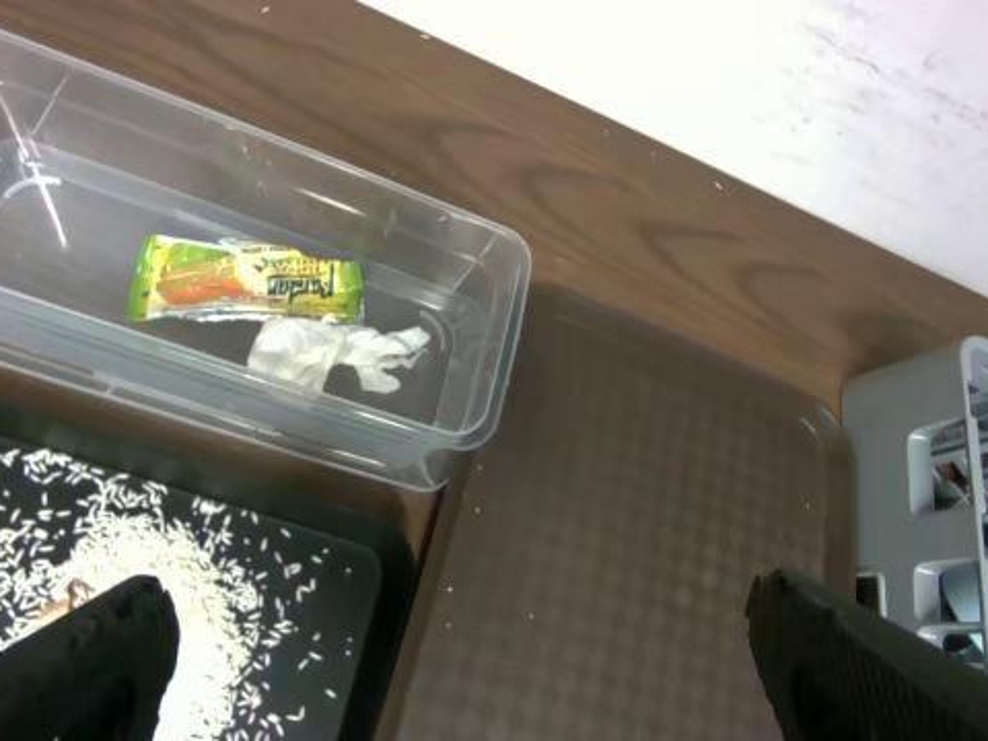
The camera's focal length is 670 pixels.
What is the true length of the snack wrapper at (x=235, y=278), not its size in pixels?
[A] 5 inches
[B] 11 inches
A
How far away from the viewer does the snack wrapper at (x=235, y=278) sit?
[A] 10 inches
[B] 25 inches
[C] 40 inches
[D] 16 inches
D
